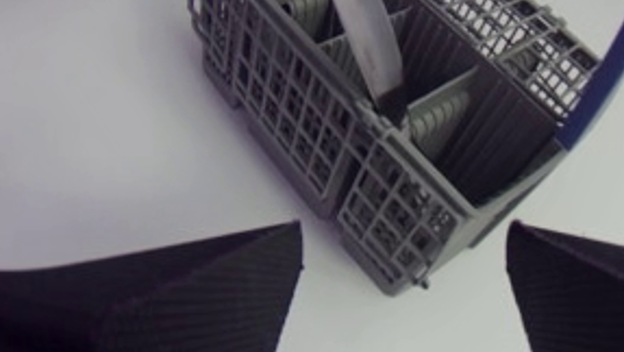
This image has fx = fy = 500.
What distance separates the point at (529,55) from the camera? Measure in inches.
Approximately 9.5 in.

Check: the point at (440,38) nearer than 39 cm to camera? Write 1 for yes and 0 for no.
1

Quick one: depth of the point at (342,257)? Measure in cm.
Approximately 29.4 cm.

